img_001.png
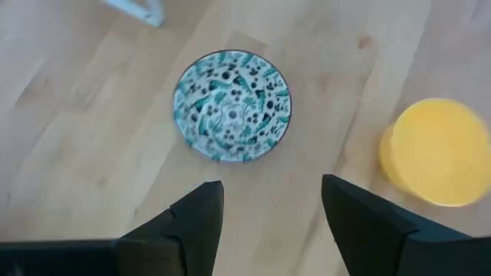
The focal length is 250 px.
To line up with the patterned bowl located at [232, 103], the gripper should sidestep left.
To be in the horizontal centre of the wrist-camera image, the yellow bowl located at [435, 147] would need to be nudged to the left.
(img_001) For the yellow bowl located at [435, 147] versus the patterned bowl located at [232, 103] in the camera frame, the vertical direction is down.
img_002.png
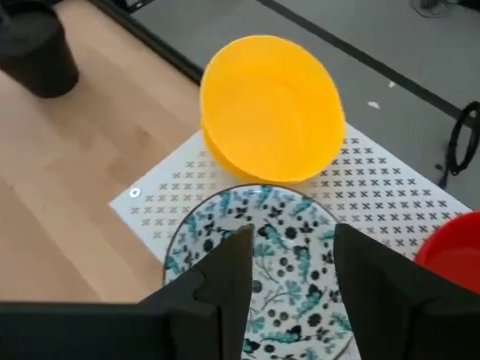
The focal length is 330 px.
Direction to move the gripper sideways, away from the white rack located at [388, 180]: left.
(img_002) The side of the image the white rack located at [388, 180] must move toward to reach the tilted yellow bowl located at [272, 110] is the left.
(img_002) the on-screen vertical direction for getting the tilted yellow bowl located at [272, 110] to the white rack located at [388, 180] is down
